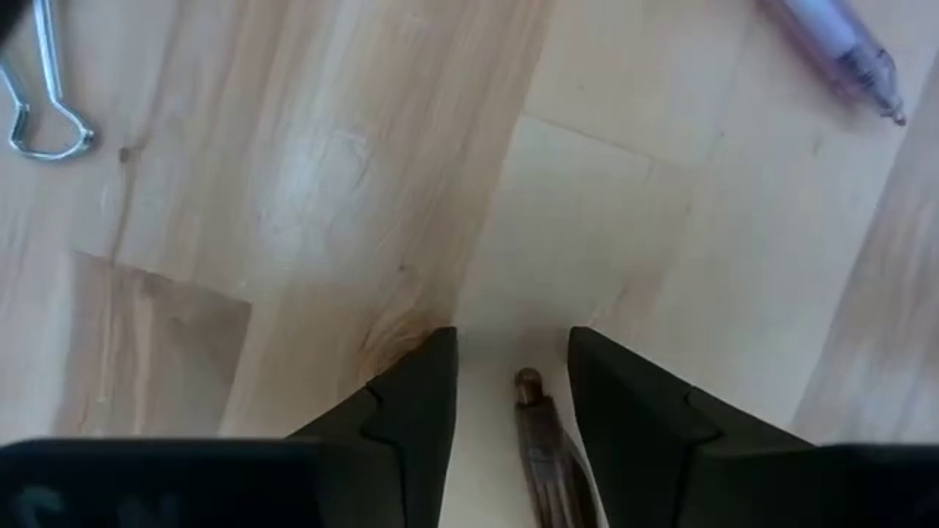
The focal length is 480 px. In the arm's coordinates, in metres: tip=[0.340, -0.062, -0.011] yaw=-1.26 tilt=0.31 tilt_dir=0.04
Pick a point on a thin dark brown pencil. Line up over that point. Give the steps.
Thin dark brown pencil: pixel (543, 448)
Where the gripper would land: (516, 351)
Gap right in the image ≈ 0.007 m
Gap up in the image ≈ -0.022 m
Image right, in the arm's axes = (cos(yaw), sin(yaw)) = (cos(-1.26), sin(-1.26)) = (0.306, -0.952)
Image up, in the arm's axes = (-sin(yaw), cos(yaw)) = (0.952, 0.306)
Move = gap right × image right + gap up × image up = 0.007 × (0.306, -0.952) + (-0.022) × (0.952, 0.306) = (-0.019, -0.013) m
New position = tip + move = (0.340, -0.062) + (-0.019, -0.013) = (0.321, -0.075) m
Length of the move = √((-0.019)² + (-0.013)²) = 0.023 m
Lined up to begin with (within 0.02 m)? 0.023 ≥ 0.02, so no
